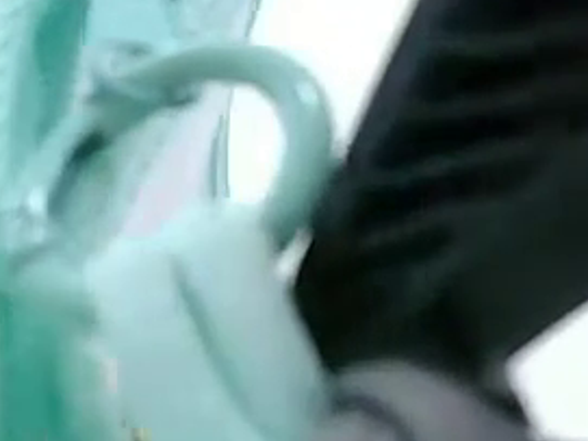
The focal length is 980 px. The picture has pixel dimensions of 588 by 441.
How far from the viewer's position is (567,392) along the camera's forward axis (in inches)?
13.16

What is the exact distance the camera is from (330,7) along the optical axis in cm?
53.7

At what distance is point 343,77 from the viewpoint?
0.482 meters

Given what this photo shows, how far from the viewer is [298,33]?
1.693 ft
